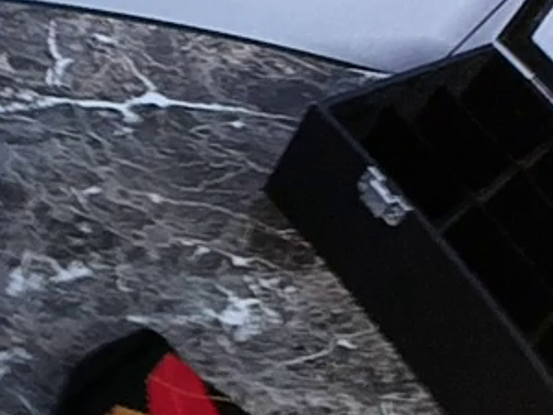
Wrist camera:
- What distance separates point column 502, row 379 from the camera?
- 31.2 centimetres
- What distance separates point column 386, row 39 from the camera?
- 52.7 centimetres
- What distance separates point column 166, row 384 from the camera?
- 28.5 centimetres
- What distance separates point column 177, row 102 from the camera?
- 42.0 centimetres
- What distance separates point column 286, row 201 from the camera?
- 38.7 centimetres
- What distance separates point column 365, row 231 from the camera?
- 35.0 centimetres
